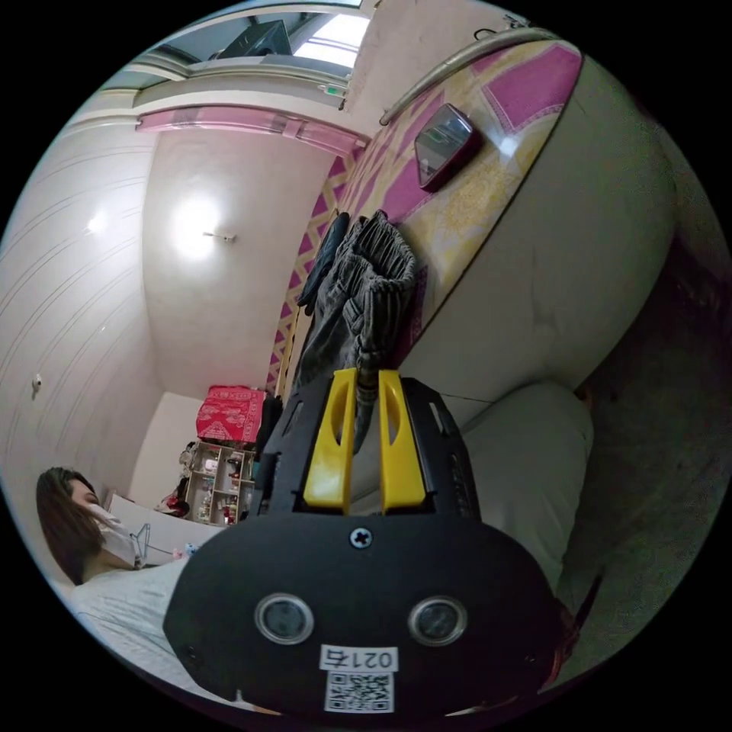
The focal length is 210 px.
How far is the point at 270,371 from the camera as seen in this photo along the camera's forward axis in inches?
121.53

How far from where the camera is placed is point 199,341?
2.450 m

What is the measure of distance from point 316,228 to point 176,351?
2.654m

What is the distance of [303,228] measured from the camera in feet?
5.796

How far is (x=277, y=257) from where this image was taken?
193.7 centimetres

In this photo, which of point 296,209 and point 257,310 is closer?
point 296,209

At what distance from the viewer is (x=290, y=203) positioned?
1563 millimetres

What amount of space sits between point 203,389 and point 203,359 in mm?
740

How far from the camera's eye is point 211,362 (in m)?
2.744

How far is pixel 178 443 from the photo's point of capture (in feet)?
8.309

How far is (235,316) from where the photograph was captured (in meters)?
2.335

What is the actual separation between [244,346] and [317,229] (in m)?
1.824

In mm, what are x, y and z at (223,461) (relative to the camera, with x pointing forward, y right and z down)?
(2732, -2227, 1362)

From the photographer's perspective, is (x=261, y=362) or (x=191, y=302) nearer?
(x=191, y=302)

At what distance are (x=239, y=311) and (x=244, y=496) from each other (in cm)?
259.8

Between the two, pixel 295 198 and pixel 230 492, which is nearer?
pixel 295 198

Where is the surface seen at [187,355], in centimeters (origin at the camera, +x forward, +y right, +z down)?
(253.6, -268.9, -25.9)

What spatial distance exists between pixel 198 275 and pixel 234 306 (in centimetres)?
58.7

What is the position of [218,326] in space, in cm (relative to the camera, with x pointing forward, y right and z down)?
(237.4, -194.5, -60.2)

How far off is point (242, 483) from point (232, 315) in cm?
237.9

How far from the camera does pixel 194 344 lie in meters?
2.446
